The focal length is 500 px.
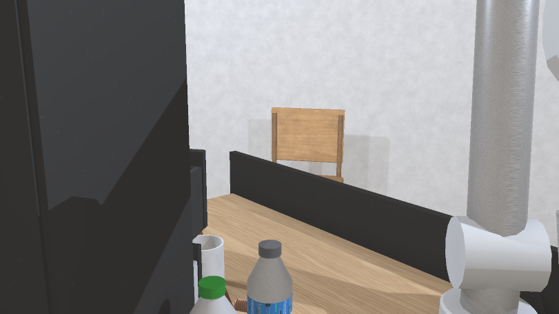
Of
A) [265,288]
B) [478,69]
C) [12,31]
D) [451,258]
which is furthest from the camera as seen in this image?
[451,258]

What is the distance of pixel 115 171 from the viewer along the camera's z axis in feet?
1.496

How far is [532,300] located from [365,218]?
34.4 centimetres

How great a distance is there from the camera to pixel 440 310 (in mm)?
760

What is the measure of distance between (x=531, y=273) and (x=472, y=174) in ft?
0.503

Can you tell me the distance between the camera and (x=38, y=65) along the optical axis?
351 millimetres

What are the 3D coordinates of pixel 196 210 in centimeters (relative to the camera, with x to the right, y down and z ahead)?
(-11.8, 7.5, 70.9)

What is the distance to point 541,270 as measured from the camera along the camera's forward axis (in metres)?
0.678

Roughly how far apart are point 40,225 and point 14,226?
0.87 inches

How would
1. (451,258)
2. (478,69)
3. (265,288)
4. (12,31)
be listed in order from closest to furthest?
(12,31), (265,288), (478,69), (451,258)

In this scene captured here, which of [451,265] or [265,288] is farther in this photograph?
[451,265]

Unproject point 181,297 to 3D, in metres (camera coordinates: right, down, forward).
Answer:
(-0.121, 0.174, 0.622)

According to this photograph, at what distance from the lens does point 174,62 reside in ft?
1.841

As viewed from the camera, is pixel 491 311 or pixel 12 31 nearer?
pixel 12 31

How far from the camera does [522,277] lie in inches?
26.99

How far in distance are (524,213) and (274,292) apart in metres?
0.367

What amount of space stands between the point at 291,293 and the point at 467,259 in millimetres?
248

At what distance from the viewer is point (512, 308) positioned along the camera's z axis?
2.341 ft

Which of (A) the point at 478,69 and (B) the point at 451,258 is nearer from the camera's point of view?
(A) the point at 478,69

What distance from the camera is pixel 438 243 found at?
2.970 feet

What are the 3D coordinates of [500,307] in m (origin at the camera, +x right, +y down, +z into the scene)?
(0.314, 0.213, 0.708)

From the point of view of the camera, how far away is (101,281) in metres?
0.445

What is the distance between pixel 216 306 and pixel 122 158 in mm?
199
